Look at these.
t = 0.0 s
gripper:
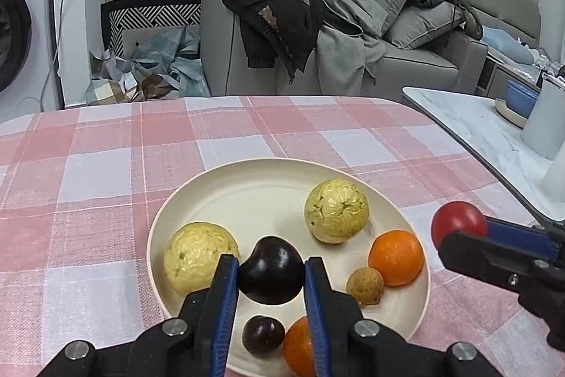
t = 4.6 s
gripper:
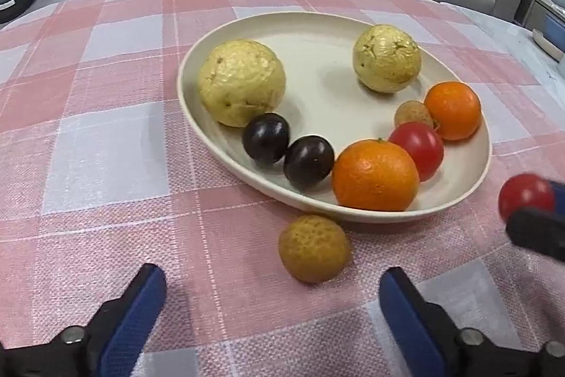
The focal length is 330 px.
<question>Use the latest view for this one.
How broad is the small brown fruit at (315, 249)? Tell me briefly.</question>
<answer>About 0.027 m, judging by the image.</answer>
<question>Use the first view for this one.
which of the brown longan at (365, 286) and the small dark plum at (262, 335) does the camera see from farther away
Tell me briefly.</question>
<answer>It would be the brown longan.</answer>
